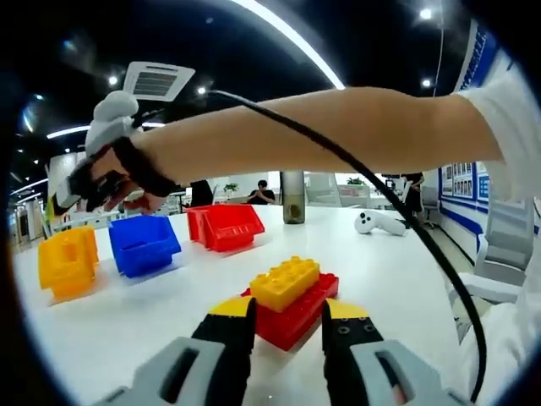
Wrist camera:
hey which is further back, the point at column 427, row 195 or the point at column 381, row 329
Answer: The point at column 427, row 195, I'd say.
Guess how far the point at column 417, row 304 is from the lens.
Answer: Approximately 12.5 cm.
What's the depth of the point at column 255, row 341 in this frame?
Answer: I'd say 11.2 cm.
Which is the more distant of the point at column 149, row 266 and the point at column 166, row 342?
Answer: My answer is the point at column 149, row 266.
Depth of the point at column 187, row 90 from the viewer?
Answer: That's 217.2 cm.
